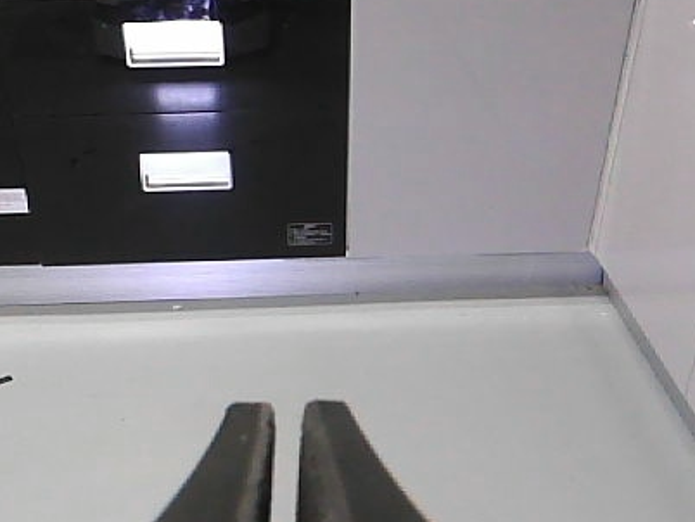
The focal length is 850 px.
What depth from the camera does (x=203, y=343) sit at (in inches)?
62.26

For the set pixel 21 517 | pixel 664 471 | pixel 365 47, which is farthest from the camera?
pixel 365 47

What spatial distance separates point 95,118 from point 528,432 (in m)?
0.88

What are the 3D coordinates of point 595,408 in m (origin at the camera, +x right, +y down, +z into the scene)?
(0.397, 0.238, 1.425)

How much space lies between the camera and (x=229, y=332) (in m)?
1.61

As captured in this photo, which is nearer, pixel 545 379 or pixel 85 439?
pixel 85 439

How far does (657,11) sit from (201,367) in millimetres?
943

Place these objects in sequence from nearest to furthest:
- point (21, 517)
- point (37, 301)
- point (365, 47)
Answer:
point (21, 517) < point (365, 47) < point (37, 301)

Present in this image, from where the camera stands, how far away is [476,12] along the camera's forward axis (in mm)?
1410

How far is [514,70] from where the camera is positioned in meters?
1.47

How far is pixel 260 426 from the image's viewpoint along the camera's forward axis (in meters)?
0.11

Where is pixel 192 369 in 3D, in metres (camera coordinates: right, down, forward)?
(-0.274, 0.193, 1.517)

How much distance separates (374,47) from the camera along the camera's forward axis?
142.8 cm

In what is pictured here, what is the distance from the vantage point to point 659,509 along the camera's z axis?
1.24 m

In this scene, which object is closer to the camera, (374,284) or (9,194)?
(9,194)

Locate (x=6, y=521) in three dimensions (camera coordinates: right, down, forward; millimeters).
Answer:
(-487, 373, 1214)

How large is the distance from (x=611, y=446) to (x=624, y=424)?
0.194 feet

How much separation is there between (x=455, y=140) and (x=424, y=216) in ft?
0.53

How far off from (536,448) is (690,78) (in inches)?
23.07

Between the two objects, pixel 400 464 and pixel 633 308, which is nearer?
pixel 400 464

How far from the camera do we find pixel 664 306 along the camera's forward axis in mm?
1371

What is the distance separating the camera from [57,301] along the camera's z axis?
1.66 meters

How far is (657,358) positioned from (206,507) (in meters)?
1.46
